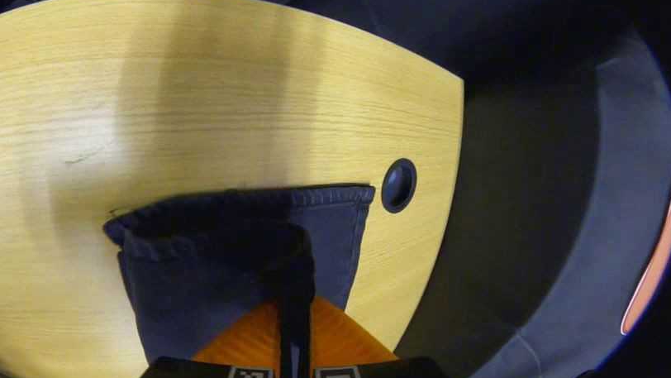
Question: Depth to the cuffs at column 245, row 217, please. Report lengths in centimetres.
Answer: ~16 centimetres.

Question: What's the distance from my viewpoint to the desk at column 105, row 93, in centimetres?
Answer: ~10 centimetres.

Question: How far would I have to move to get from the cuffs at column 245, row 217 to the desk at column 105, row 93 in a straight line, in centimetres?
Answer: ~13 centimetres.

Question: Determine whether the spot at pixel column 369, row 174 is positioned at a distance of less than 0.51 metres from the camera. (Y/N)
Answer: Y.

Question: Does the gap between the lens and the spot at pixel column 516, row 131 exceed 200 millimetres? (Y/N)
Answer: Y.

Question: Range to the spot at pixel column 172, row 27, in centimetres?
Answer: ~11 centimetres.

